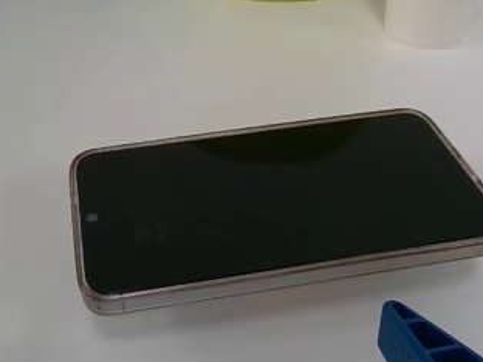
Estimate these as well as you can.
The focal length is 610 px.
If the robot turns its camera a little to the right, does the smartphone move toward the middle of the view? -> yes
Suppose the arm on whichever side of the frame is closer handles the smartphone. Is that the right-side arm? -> yes
